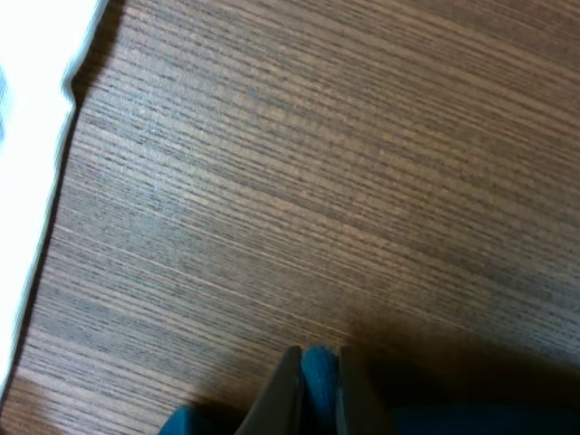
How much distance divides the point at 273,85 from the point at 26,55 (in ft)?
0.246

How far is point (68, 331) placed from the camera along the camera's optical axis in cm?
14.5

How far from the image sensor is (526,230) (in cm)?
13.2

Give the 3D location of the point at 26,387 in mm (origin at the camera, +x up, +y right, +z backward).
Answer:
(-57, -88, -147)

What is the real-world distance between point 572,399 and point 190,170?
0.486 feet

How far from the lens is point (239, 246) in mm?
139

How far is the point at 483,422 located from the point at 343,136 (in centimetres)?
10.2

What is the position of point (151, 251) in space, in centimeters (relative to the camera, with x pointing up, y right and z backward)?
(-1.1, -4.5, -14.2)

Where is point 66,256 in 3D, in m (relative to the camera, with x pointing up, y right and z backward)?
(-0.013, -0.073, -0.144)

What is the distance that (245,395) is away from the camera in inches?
5.57

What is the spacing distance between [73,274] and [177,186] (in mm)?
45

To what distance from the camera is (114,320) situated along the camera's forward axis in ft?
0.472

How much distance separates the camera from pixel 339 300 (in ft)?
0.452

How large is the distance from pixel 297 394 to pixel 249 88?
3.85 inches

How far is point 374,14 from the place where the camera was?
0.133 m

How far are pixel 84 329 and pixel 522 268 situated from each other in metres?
0.146

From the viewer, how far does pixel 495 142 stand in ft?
0.431

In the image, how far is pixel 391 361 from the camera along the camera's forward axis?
0.137 m
